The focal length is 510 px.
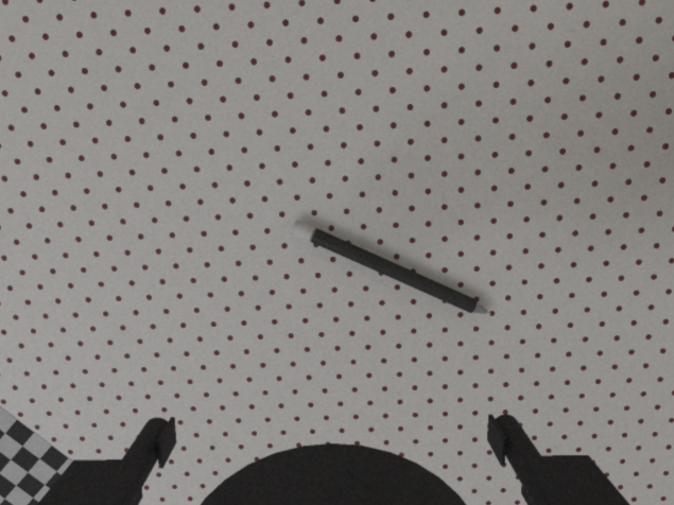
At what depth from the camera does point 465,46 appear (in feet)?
0.80

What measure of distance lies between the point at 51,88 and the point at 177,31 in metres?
0.07

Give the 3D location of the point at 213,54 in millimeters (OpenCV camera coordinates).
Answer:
(-60, -97, 248)

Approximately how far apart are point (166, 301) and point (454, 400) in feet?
0.56

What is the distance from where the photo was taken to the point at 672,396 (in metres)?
0.28

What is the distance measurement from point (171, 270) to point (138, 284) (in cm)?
2.0

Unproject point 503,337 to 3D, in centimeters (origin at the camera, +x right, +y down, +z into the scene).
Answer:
(9.1, 4.7, 27.7)

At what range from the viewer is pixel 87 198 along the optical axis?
0.27 m

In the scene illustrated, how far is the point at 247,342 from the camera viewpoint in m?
0.28

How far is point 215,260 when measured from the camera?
10.66 inches

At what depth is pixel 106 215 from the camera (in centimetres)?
26.7

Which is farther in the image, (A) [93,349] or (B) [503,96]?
(A) [93,349]

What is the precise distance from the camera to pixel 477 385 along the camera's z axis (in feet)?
0.93

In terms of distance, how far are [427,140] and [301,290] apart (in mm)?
101

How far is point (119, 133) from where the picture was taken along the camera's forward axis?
25.7 centimetres

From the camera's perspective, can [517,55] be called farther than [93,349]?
No
